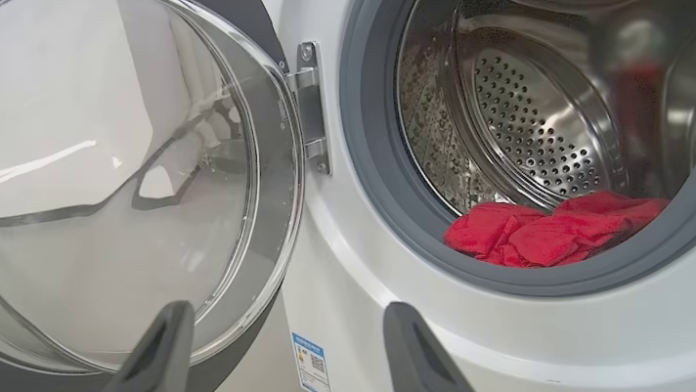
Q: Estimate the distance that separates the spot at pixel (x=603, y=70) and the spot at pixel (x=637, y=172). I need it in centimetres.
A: approx. 14.3 centimetres
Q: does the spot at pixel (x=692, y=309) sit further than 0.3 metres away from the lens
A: yes
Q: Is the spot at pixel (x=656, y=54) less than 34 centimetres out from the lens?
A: no
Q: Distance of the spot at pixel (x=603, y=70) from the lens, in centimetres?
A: approx. 71.5 centimetres
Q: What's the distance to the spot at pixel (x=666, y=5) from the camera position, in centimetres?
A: approx. 64.9 centimetres
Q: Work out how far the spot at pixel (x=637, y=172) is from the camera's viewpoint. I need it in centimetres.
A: approx. 71.4 centimetres
